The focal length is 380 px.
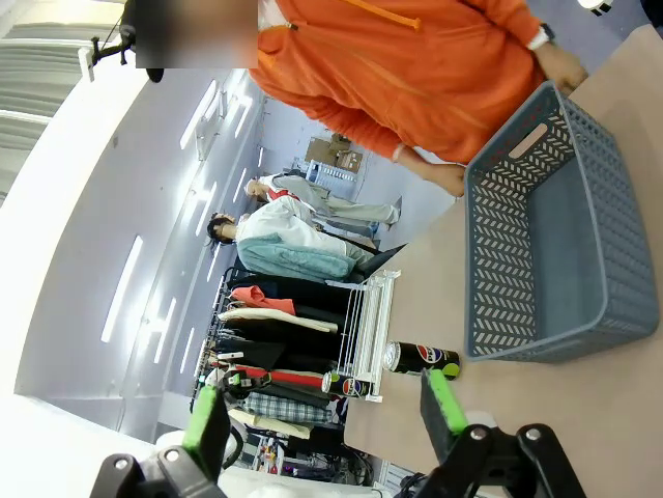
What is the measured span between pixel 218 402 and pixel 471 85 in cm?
68.4

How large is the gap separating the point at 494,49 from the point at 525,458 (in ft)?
2.253

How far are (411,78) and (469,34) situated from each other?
0.138 meters

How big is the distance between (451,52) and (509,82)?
124 mm

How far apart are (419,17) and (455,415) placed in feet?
2.162

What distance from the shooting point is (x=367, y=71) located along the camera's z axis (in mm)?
639

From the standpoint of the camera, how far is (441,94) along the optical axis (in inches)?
24.98

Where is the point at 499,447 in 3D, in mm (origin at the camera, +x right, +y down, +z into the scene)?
(48, 51, 88)

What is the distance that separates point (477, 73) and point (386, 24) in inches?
7.22

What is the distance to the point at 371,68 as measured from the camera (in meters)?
0.633

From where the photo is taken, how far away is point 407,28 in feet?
1.869

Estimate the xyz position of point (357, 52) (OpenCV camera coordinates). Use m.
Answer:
(0.058, -0.376, 0.612)

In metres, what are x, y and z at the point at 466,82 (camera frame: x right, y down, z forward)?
(0.256, -0.324, 0.604)

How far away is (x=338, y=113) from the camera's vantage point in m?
0.806

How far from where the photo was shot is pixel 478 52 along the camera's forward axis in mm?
566

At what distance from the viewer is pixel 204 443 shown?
0.103 meters

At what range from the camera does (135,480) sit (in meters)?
0.079

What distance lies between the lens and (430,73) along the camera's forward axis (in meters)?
0.605
